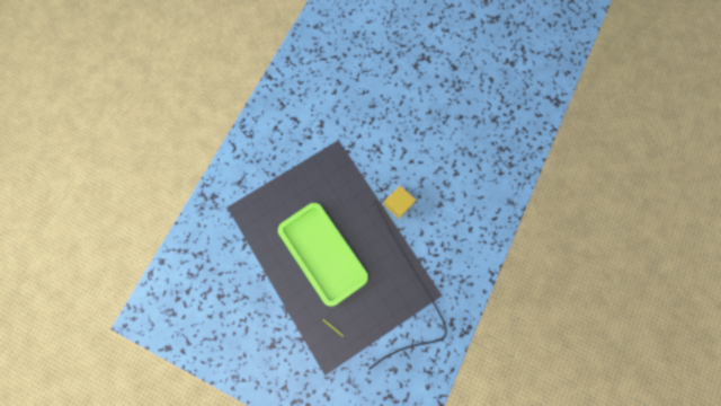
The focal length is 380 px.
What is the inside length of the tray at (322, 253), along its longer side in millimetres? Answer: 168
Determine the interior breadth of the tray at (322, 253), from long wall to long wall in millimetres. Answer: 78
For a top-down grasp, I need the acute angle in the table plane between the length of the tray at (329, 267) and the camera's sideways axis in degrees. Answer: 55
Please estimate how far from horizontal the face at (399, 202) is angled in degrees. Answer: 1
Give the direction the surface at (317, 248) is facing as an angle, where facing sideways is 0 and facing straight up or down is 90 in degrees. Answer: 90
